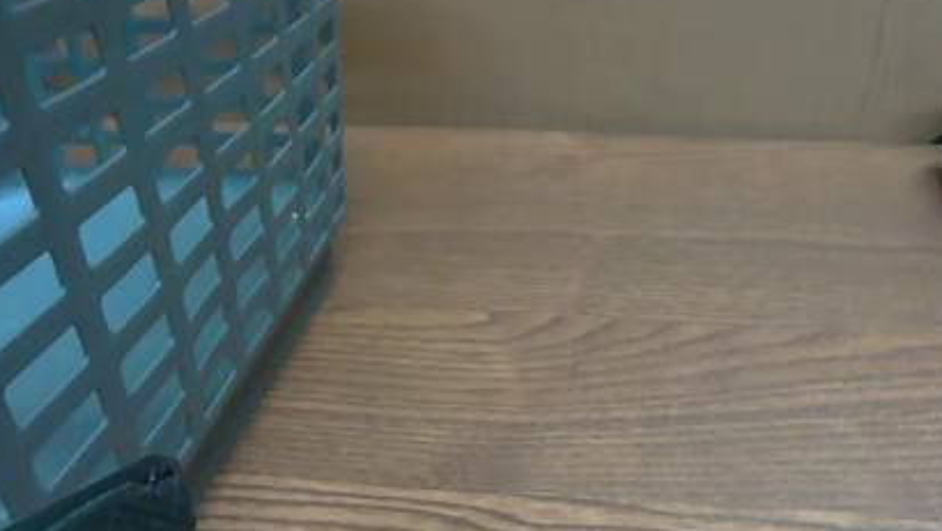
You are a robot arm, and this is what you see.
Query: quick check: the grey basket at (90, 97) left or right of the tool tip
Reply in plain English.
Result: Left!
Query: Going 6 cm along the direction the fingers point: short of the grey basket still?
Result: yep
